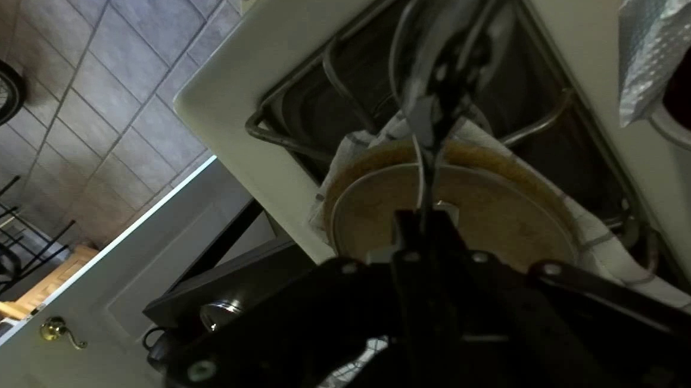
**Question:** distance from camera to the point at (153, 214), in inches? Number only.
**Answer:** 54.6

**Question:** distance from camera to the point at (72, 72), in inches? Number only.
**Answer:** 69.3

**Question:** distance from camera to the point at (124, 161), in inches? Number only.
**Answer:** 77.3

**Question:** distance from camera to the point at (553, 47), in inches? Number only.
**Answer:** 9.9

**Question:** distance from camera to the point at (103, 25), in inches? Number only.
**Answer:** 60.8

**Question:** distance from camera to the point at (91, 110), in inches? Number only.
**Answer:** 72.6

